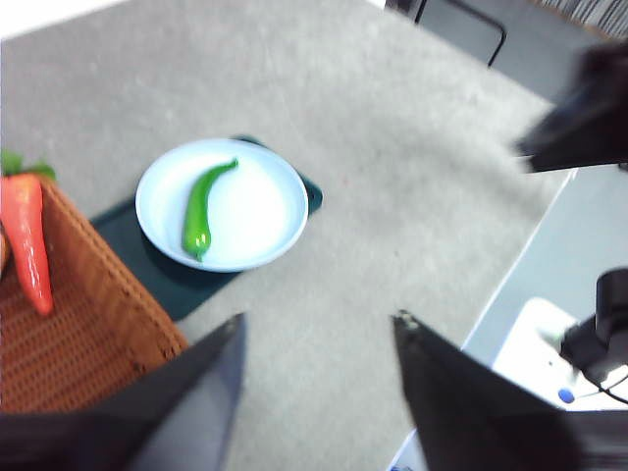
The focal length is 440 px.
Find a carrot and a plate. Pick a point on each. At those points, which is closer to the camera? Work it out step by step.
Carrot: at (21, 203), depth ≈ 43.8 cm
Plate: at (258, 200), depth ≈ 57.4 cm
Compare the depths: 43.8 < 57.4
Closer to the camera: carrot
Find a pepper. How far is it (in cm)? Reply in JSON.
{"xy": [197, 235], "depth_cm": 49.7}
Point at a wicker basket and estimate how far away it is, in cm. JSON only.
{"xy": [108, 334], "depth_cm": 43.8}
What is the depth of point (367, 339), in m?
0.494
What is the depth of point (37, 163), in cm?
54.8
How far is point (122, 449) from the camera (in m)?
0.065
